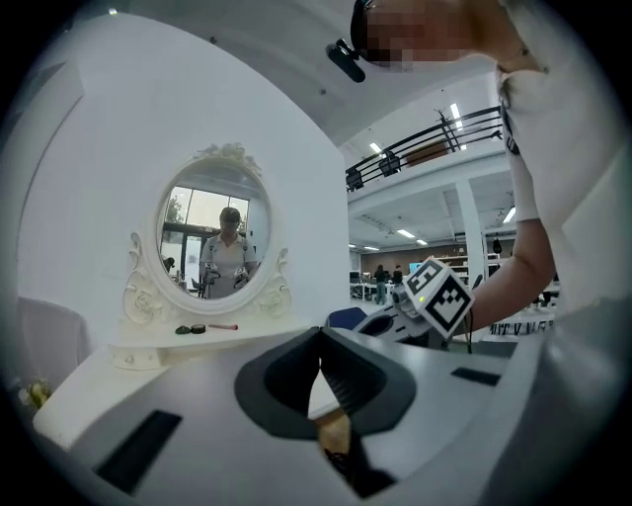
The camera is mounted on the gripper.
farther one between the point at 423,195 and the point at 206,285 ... point at 423,195
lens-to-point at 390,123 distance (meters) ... 2.93
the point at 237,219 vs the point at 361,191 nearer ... point at 237,219
